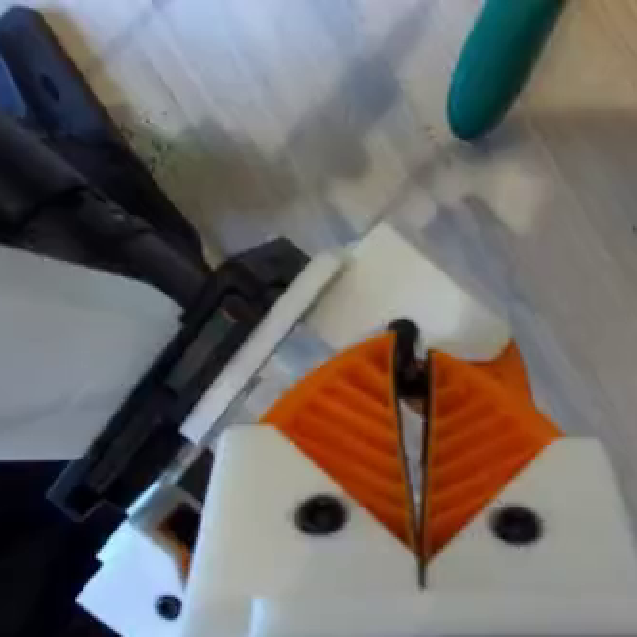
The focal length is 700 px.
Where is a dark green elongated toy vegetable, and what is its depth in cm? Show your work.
Location: (497, 62)
Edge pixels: (462, 45), (529, 78)
Span in pixels = sqrt((529 - 462)^2 + (78 - 45)^2) = 75 px
Actual span ≈ 3.5 cm
Distance = focal length * actual span / span in pixels = 700 * 3.5 / 75 = 32.7 cm
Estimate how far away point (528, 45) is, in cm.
31.6
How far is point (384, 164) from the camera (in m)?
0.37
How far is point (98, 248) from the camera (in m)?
0.21
